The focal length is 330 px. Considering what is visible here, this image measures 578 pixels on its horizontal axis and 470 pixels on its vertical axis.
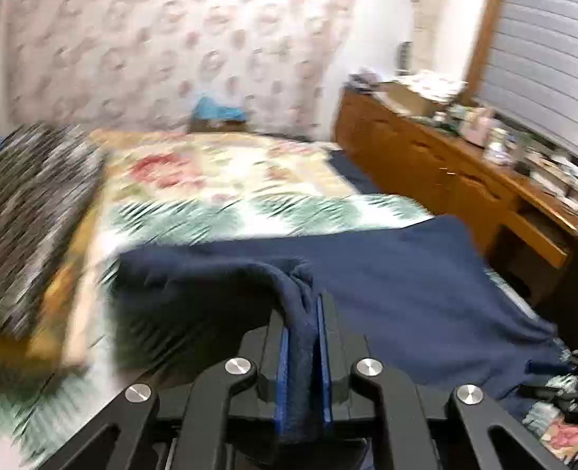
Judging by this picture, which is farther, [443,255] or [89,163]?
[443,255]

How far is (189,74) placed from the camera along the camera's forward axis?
176.5cm

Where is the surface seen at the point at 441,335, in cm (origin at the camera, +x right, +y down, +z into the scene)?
(16.3, 10.9, 31.3)

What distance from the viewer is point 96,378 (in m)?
0.203

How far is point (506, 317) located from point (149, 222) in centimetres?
46.8

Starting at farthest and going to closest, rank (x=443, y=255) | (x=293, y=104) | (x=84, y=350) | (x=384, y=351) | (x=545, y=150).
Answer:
(x=293, y=104) → (x=545, y=150) → (x=443, y=255) → (x=384, y=351) → (x=84, y=350)

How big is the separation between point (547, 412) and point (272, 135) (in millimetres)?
2186

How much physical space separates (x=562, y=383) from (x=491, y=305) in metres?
0.154

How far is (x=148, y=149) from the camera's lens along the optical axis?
1.171 m

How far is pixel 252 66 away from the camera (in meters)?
1.867

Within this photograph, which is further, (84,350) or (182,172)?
(182,172)

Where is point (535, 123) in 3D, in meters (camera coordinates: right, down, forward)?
(1.359, -0.612, 1.350)

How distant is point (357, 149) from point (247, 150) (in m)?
1.014

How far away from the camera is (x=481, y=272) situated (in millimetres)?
409

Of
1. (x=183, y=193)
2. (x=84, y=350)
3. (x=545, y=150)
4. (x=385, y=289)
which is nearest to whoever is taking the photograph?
(x=84, y=350)

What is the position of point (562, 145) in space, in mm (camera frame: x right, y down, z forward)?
(1439, -462, 1218)

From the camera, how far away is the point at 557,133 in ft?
4.052

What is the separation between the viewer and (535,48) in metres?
1.223

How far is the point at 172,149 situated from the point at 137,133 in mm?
223

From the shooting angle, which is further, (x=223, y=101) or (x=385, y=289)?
(x=223, y=101)

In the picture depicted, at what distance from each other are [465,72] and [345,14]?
35.06 inches

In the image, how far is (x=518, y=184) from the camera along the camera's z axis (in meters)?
1.153

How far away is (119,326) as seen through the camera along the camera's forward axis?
0.815 ft
